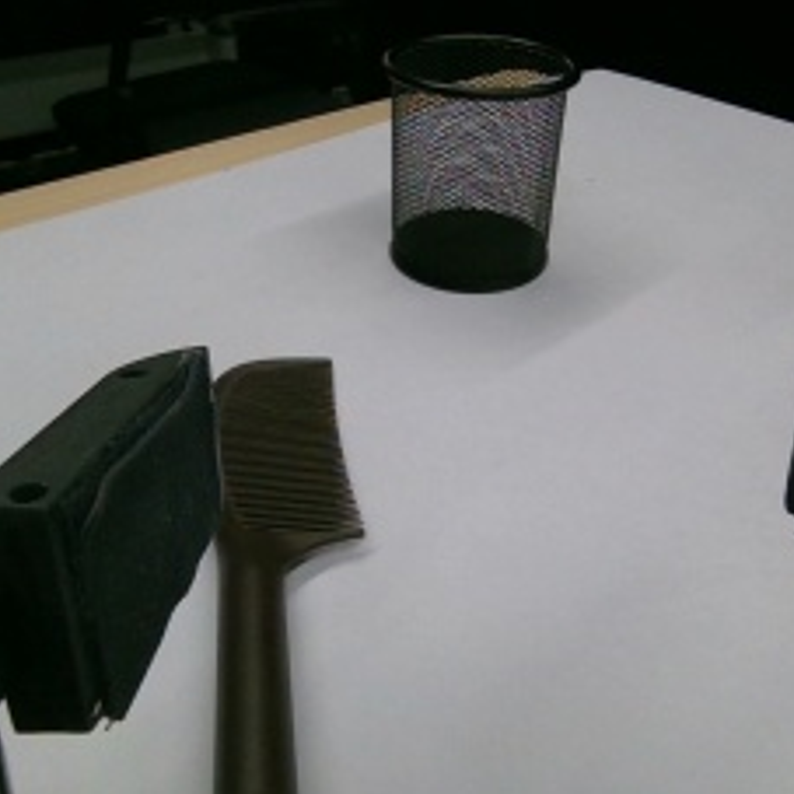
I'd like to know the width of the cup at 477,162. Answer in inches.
Around 3.0 inches

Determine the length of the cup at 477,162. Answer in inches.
Around 5.0 inches

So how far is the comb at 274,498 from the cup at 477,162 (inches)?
Around 6.8 inches

